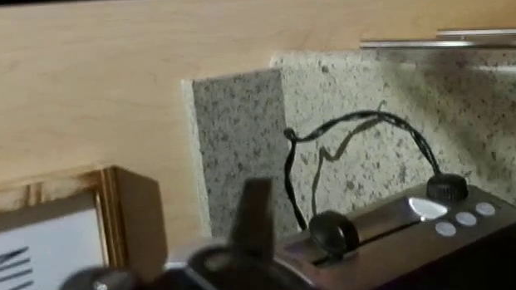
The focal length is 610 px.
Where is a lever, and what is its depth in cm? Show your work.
Pixel: (332, 235)
Edges: (317, 214), (349, 251)
Apparent size = sqrt((349 - 317)^2 + (251 - 214)^2) = 49 px
Real size ≈ 2.9 cm
Distance from the camera = focal length * real size / apparent size = 610 * 2.9 / 49 = 36.1 cm
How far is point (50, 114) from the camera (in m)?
0.518
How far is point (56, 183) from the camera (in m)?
0.500
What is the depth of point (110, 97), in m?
0.551
